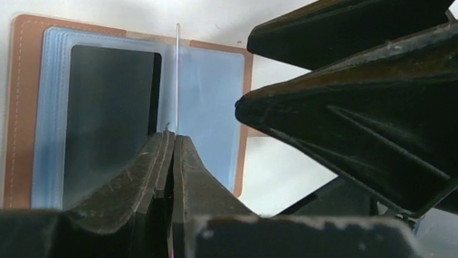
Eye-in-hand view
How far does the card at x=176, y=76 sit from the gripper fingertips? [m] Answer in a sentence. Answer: I'd put it at 0.088 meters.
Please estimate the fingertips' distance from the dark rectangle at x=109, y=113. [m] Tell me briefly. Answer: About 0.065 meters from the dark rectangle at x=109, y=113.
